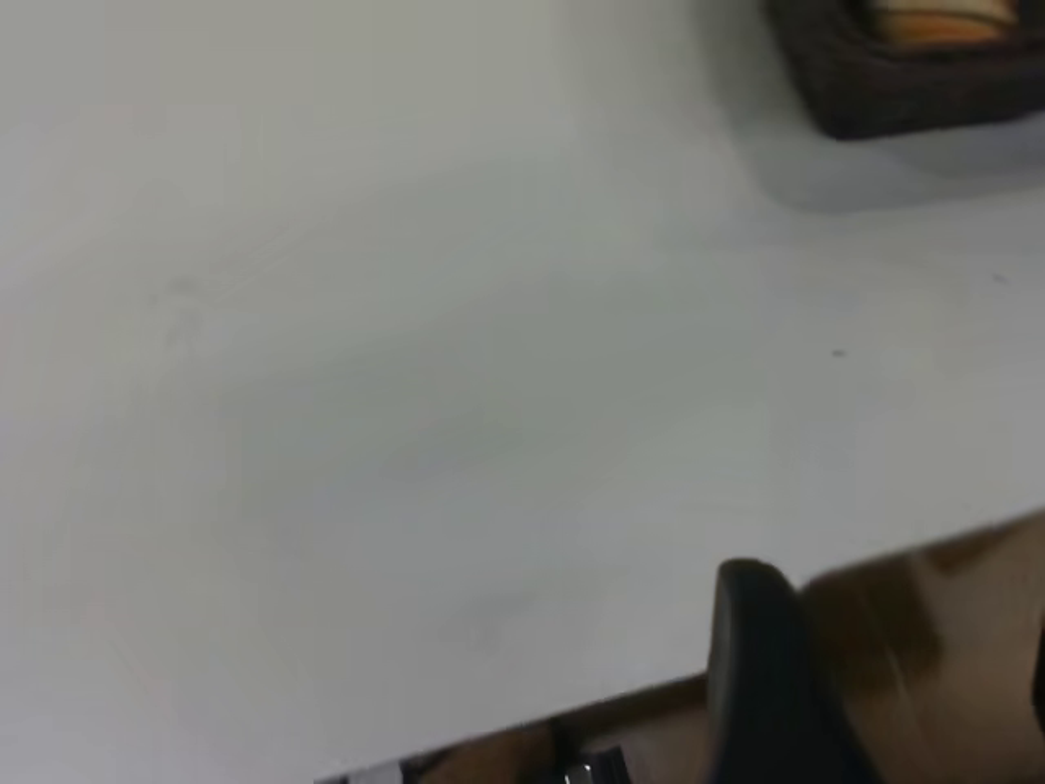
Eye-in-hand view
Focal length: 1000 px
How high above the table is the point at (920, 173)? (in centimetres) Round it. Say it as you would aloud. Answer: zero centimetres
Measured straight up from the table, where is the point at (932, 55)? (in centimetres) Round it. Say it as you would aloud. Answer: nine centimetres
